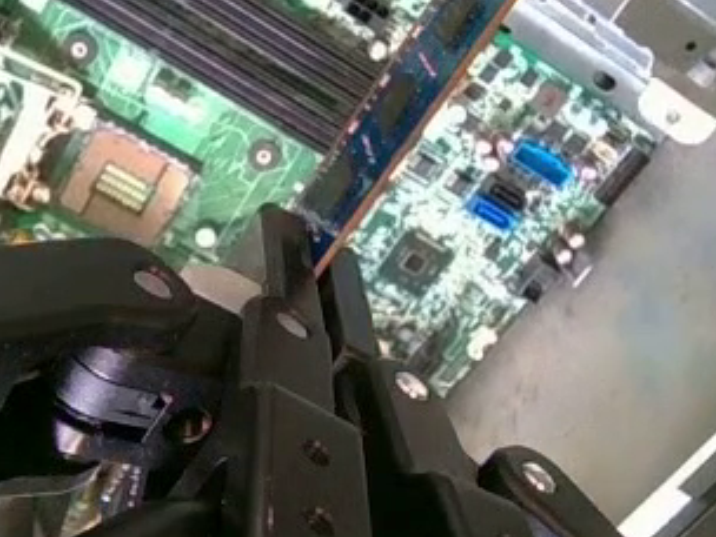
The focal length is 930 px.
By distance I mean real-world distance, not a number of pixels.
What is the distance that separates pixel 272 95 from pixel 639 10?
0.433 feet

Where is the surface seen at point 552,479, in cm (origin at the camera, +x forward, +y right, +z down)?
(12.0, 2.4, 2.7)

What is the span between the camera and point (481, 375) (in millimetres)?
382

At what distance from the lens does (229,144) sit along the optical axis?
0.338 meters

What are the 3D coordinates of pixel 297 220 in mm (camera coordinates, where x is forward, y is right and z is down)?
(162, -11, -8)

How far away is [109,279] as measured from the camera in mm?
105

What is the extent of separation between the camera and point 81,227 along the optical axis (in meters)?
0.348

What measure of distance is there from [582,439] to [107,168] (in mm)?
191

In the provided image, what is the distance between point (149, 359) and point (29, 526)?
0.238 meters

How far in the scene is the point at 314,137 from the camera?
0.334 m

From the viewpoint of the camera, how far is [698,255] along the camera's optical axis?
30.5cm

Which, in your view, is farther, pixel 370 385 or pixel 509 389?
pixel 509 389

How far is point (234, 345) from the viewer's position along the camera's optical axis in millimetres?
118

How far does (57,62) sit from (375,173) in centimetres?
20.9

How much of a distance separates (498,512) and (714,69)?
0.291 metres

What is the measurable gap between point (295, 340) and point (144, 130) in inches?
9.21

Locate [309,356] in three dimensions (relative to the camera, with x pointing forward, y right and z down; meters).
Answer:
(0.117, -0.006, 0.011)

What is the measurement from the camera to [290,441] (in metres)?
0.091

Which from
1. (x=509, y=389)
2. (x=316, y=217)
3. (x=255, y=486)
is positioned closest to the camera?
(x=255, y=486)

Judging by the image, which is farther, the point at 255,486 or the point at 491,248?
the point at 491,248

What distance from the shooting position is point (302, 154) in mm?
341

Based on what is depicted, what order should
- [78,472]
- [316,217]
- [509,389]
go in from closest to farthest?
[78,472], [316,217], [509,389]

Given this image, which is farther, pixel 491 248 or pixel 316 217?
pixel 491 248
